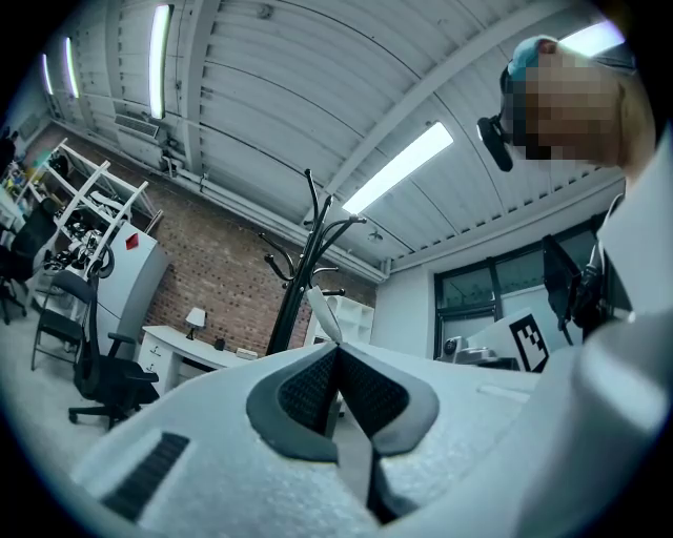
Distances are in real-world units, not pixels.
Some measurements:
line length the spot at <279, 130> to the spot at <248, 276>: 1.83 metres
depth to the spot at <333, 126>: 1.21 metres
the spot at <272, 224> distance from lens: 2.14 metres
the spot at <410, 211> or the spot at <279, 130> nearer camera: the spot at <279, 130>
lens-to-spot at <405, 250> distance: 2.64 metres
the spot at <313, 322> distance from viewpoint: 2.14 metres
the spot at <248, 276> distance to camera: 2.02 metres
